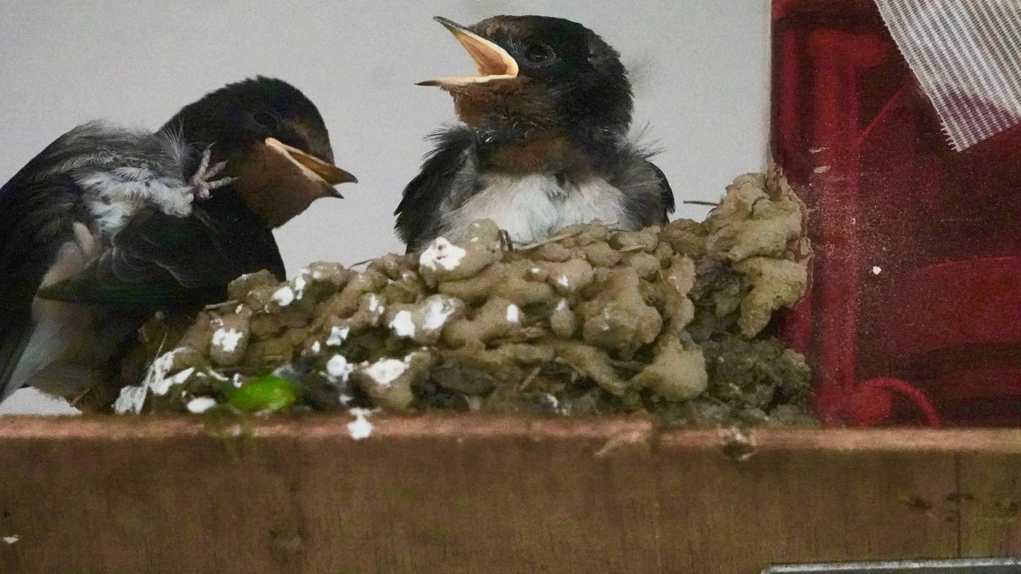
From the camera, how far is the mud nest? Roughly 9.8 in
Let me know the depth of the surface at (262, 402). Roughly 9.4 in
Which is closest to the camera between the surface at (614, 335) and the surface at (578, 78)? The surface at (614, 335)
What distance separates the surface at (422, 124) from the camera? Roughly 12.9 in
